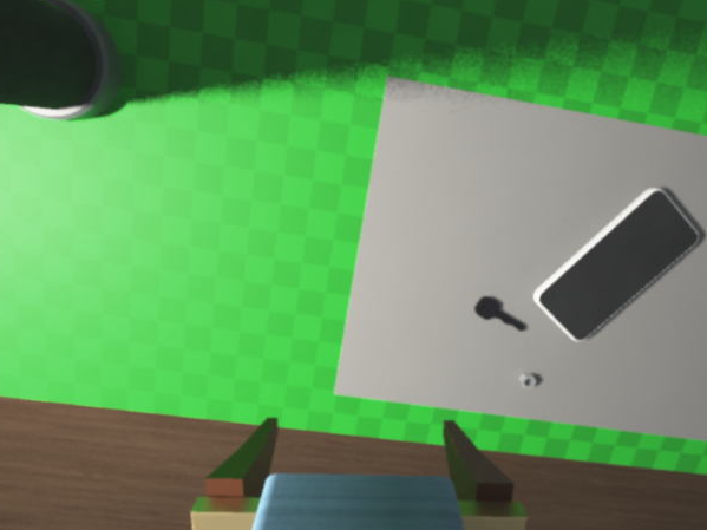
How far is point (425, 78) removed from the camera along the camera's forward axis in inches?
14.12

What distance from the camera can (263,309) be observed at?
409 mm

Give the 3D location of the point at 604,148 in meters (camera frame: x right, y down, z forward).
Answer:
(0.218, -0.101, 0.375)

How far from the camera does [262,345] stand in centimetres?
41.9

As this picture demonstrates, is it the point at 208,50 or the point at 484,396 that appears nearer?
the point at 208,50

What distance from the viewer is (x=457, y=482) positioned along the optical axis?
0.143 m

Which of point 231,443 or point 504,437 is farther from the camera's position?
point 231,443

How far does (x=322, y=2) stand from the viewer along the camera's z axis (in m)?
0.343

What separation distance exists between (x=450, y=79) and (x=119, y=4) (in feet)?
0.870

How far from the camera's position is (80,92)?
0.330 metres

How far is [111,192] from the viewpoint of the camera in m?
0.378

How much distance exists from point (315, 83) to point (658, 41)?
28.4 cm

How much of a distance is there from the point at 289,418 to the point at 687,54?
48.1 centimetres

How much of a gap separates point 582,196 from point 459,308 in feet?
0.485

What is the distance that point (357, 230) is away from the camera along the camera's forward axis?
1.284 ft

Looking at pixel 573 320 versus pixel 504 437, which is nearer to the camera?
pixel 573 320

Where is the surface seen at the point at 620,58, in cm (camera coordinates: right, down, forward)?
(22.1, -17.1, 35.7)

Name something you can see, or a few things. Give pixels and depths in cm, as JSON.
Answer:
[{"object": "nut", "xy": [528, 384], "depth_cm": 43.0}, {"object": "key", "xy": [495, 312], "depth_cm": 40.9}, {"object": "phone", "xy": [616, 265], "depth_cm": 39.4}]
